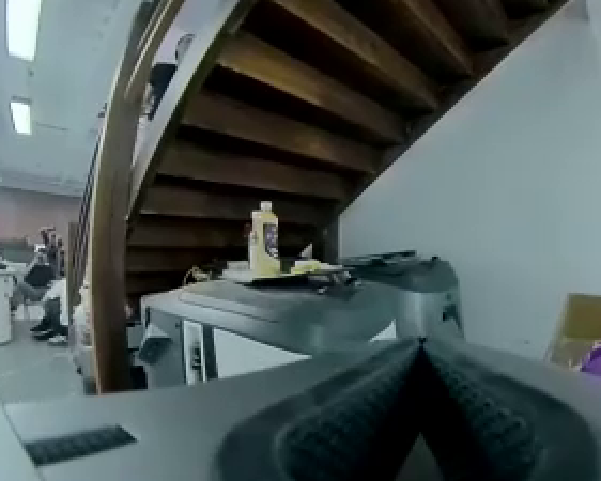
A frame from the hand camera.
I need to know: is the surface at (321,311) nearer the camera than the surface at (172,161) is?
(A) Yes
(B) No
(A)
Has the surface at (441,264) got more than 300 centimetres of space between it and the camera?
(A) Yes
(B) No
(B)
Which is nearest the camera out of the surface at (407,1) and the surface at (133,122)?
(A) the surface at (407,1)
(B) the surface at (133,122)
(A)
